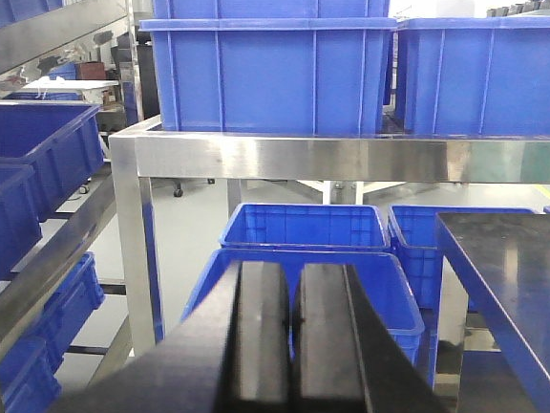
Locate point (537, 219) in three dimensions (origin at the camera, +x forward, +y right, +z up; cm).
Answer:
(65.1, 35.8, -1.7)

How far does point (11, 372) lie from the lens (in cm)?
102.9

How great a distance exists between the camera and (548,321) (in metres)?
0.426

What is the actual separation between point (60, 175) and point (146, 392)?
112.9cm

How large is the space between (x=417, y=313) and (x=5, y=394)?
0.825 meters

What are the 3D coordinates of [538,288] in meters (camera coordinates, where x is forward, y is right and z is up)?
(0.481, 0.265, -0.082)

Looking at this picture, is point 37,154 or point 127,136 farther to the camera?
point 37,154

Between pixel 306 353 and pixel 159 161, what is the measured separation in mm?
606

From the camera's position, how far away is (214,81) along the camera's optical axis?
0.670 metres

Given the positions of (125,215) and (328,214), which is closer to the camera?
(125,215)

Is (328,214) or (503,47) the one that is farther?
(328,214)

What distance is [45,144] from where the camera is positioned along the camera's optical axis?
102.5 centimetres

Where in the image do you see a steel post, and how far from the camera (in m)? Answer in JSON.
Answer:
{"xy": [136, 259], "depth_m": 0.698}

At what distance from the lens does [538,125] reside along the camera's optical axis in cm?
66.3

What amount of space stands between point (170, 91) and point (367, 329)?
2.099ft

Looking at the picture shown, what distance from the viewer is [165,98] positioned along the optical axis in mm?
688

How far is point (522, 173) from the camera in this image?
62.5 centimetres

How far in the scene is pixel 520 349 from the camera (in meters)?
0.395
